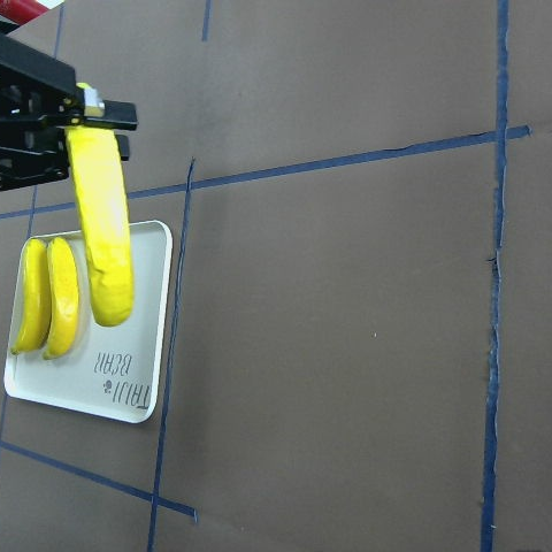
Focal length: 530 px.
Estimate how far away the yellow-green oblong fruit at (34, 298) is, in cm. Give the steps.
Physical span ≈ 17.9 cm
Opposite edges: (28, 351), (41, 240)
Apparent span = √((41 - 28)² + (351 - 240)²) = 112 px
Distance from the camera = focal length · physical span / apparent span = 530 · 17.9 / 112 = 84.7 cm
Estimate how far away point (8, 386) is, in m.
0.874
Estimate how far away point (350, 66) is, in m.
0.579
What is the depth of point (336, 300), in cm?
54.5
